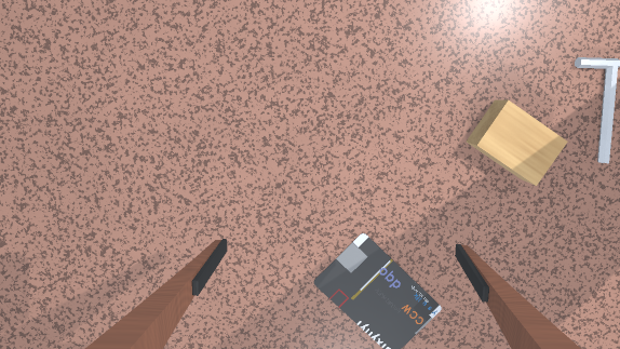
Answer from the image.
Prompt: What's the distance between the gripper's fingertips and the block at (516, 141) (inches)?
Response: ~6 inches

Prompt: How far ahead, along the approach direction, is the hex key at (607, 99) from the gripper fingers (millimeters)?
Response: ~101 millimeters

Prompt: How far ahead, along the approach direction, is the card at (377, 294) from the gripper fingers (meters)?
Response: ~0.09 meters

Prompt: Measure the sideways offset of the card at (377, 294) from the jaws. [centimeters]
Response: right by 3 centimeters

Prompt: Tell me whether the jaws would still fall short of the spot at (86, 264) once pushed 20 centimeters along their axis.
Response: no

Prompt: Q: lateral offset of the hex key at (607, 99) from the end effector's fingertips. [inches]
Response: right by 8 inches

